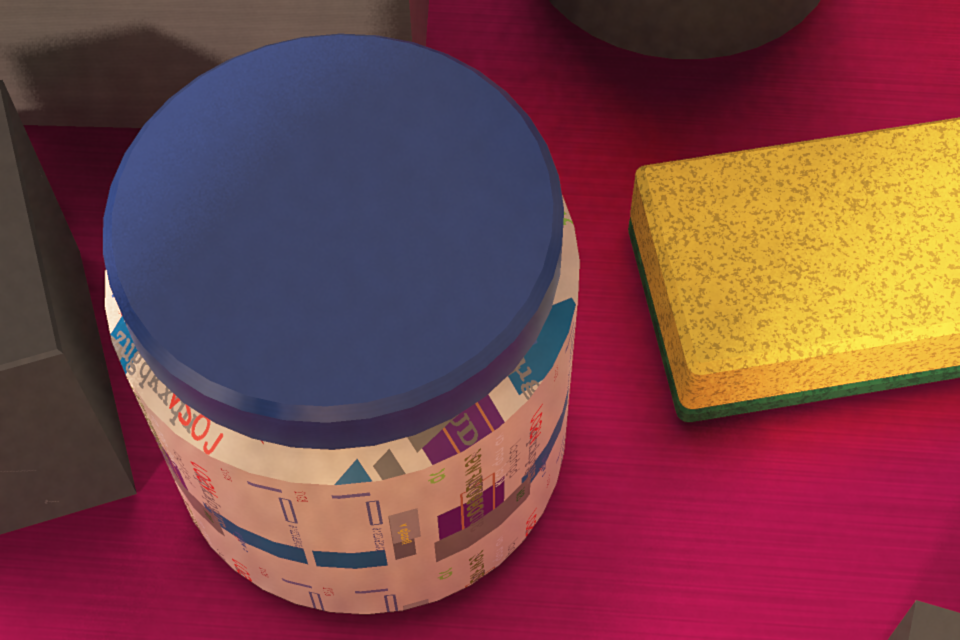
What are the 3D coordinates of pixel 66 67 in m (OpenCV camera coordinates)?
(-0.102, -0.062, 0.382)

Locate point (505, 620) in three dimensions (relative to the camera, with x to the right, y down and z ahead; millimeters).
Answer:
(6, 66, 337)

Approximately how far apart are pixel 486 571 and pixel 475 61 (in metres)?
0.146

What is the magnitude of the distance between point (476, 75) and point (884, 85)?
0.160 metres

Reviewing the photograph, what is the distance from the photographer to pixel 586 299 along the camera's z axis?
0.377 metres

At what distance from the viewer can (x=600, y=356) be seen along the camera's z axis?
1.210 feet

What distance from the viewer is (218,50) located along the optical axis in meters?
0.374

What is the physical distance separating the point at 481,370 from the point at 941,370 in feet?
0.478

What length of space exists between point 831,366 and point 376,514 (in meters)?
0.118

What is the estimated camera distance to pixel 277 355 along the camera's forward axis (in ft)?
0.855

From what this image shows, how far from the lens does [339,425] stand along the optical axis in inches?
10.16

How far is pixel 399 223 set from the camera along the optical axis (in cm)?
27.3

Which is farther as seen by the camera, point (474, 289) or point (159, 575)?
point (159, 575)

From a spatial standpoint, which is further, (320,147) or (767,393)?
(767,393)

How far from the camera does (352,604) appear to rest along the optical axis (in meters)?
0.327

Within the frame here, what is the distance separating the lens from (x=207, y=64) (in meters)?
0.379

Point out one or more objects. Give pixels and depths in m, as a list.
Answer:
- jar (348,316): 0.264 m

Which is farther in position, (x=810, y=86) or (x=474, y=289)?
(x=810, y=86)
